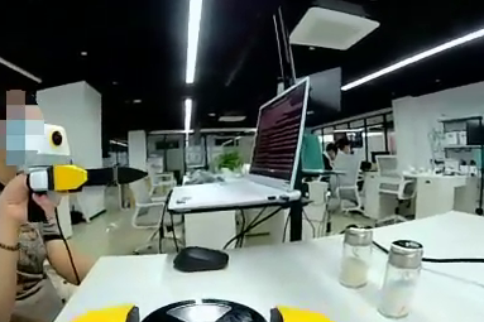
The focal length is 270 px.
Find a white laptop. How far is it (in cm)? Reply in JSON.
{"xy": [286, 106], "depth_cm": 59.6}
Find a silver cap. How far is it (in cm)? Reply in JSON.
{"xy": [406, 251], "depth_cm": 22.9}
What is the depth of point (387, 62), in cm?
310.4
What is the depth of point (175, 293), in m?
0.372
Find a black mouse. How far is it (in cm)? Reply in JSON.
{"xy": [196, 258], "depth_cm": 46.1}
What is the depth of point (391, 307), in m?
0.236
